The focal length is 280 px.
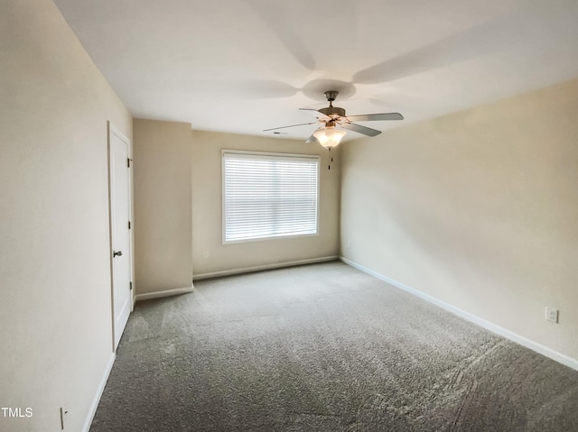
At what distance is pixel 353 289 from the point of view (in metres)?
4.10

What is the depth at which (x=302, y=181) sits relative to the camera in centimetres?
524

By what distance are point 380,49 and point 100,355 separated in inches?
115

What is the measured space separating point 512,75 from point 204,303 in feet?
12.8

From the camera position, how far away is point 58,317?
4.54 feet

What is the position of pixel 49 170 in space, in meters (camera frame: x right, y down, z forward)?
(-1.14, -0.22, 1.32)

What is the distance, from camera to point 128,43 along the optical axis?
68.9 inches

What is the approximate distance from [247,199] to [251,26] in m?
3.34

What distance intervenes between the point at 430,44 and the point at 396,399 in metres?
2.40

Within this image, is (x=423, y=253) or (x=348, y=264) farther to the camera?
(x=348, y=264)

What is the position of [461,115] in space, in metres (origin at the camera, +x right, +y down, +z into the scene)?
(1.97, -1.14, 3.18)

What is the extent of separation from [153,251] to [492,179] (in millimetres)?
4097

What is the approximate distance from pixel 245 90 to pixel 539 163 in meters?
2.76

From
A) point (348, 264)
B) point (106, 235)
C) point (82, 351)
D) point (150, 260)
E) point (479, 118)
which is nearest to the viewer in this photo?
point (82, 351)

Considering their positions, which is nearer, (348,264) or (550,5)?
(550,5)

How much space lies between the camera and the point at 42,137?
126 centimetres

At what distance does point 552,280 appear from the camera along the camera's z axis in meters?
2.51

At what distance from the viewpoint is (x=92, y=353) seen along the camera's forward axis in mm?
1889

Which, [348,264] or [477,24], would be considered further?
[348,264]

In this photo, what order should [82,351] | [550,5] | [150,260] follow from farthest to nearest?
[150,260], [82,351], [550,5]

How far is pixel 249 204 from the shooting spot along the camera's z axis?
4.80 meters

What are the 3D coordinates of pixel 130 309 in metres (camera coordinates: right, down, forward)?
(-1.86, 1.10, 3.28)

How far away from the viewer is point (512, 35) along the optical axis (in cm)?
165
